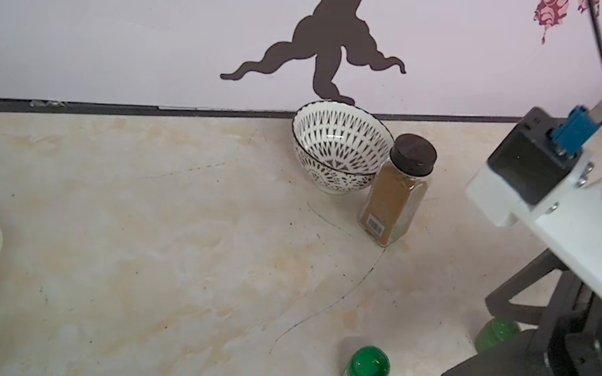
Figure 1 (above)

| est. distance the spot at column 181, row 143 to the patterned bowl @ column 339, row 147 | 17.3 centimeters |
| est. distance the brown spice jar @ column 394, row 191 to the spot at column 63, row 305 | 28.7 centimeters |
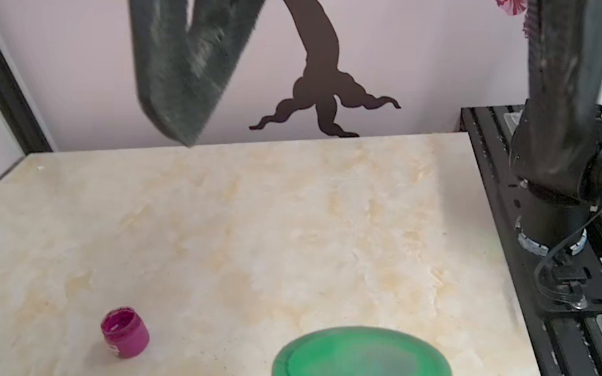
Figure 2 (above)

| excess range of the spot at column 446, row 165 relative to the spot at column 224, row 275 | 11.3 centimeters |
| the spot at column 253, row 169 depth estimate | 68.3 centimeters |
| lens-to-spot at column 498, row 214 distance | 51.2 centimeters |
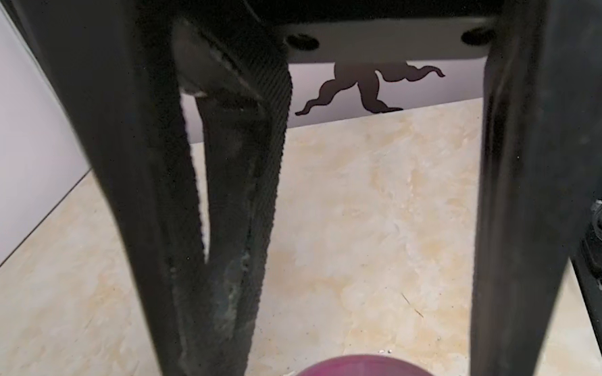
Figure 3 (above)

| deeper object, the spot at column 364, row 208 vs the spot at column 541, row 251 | the spot at column 364, row 208 |
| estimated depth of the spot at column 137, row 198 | 7.1 centimeters |
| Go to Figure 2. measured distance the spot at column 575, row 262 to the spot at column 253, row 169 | 44.1 centimeters |
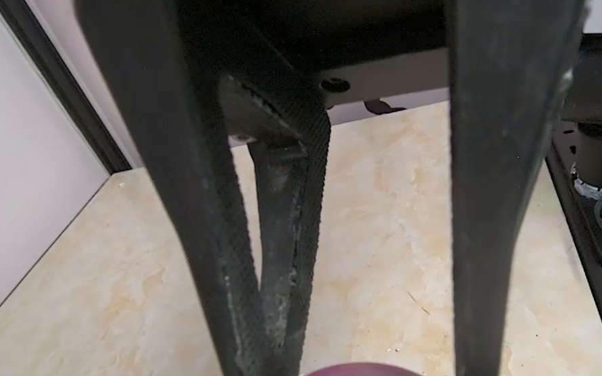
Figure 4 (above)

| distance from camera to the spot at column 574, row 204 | 41.3 centimeters |
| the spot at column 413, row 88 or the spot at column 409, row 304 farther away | the spot at column 409, row 304 |
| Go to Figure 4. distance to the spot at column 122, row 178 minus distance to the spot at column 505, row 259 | 79.3 centimeters |
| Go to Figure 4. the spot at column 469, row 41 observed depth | 6.1 centimeters |
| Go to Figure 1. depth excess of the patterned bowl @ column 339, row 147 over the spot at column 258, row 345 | 16.5 centimeters |
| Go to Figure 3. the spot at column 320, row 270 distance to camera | 46.2 centimeters |
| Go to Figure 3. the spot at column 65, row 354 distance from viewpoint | 47.9 centimeters |
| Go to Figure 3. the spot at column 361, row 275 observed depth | 44.0 centimeters |
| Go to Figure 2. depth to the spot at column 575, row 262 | 41.8 centimeters |
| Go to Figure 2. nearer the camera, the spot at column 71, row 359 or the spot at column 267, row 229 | the spot at column 71, row 359 |
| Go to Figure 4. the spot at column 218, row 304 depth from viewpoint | 8.1 centimeters |
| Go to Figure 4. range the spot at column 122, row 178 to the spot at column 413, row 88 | 80.8 centimeters |
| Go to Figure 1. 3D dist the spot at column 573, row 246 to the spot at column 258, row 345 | 25.3 centimeters |
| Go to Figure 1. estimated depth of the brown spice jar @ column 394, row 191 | 42.2 centimeters |
